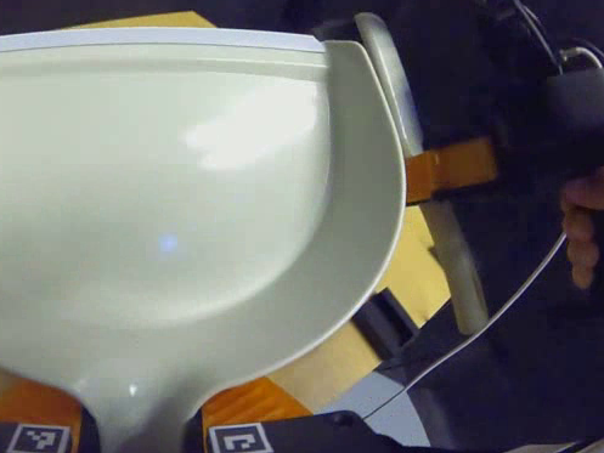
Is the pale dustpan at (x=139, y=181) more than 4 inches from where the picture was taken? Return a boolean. True
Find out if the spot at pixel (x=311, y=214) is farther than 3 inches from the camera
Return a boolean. True
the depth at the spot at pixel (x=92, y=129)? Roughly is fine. About 5 inches.
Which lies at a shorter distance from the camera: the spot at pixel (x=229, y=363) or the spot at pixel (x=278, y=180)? The spot at pixel (x=229, y=363).
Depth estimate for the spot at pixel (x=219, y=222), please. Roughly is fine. About 5 inches.
